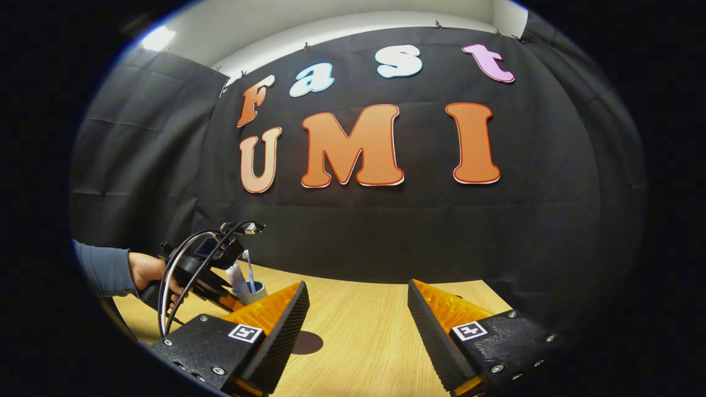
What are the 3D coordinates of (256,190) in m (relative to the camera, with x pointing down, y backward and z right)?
(-0.041, -0.782, -0.420)

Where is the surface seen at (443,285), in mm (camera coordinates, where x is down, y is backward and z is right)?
(301, -501, 276)

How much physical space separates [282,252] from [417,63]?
3.130 feet

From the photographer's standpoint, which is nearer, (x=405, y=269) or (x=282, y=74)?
(x=405, y=269)

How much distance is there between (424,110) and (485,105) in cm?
20.1

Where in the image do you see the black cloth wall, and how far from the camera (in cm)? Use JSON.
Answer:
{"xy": [390, 231], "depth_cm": 56.3}

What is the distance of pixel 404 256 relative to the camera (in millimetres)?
550

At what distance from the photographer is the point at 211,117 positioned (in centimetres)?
88.8

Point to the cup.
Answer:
(251,291)

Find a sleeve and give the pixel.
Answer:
(101, 269)

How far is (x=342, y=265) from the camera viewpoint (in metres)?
0.630

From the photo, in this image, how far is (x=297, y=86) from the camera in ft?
2.315

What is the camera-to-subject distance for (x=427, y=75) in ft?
1.597

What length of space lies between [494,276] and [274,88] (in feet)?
4.074

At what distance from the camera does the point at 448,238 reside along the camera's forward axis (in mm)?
496

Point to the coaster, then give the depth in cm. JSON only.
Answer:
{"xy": [307, 342], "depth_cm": 27.1}

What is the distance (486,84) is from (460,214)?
1.584 ft

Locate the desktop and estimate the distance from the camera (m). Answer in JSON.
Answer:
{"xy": [359, 317], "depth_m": 0.378}

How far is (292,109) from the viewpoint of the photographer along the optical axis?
2.319ft

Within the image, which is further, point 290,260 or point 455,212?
point 290,260

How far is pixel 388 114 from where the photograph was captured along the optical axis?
0.543 metres

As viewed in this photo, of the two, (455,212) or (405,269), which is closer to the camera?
(455,212)
